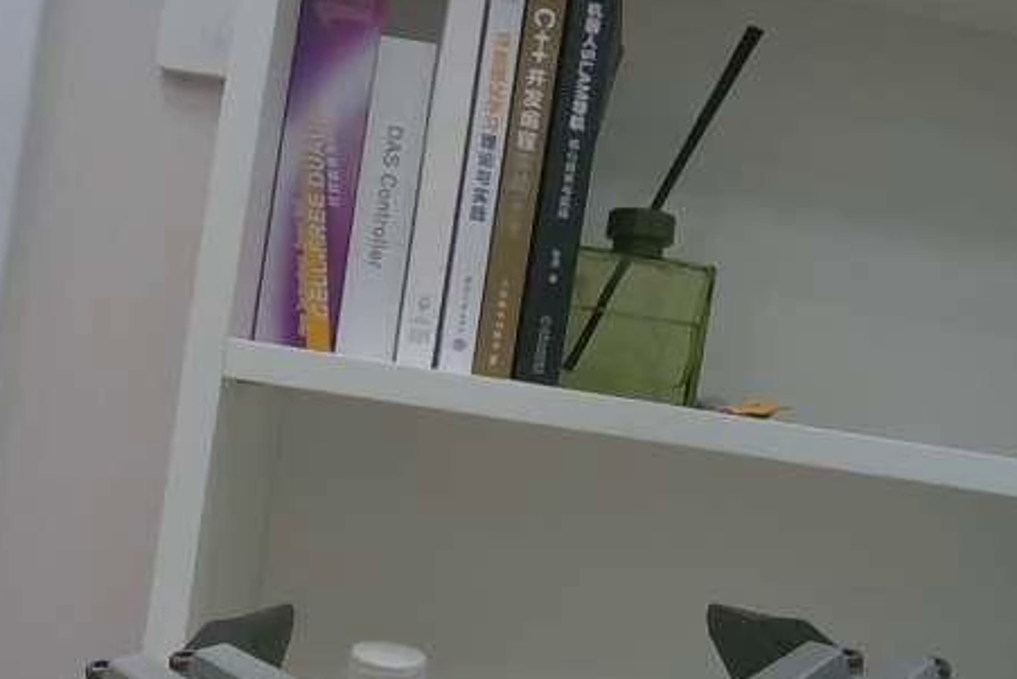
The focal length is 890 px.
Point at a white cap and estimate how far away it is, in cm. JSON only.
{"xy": [386, 671], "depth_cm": 42.8}
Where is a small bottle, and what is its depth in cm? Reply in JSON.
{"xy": [641, 303], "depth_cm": 52.5}
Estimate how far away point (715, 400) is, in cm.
65.8
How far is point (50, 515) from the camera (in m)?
0.64
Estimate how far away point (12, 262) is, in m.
0.63
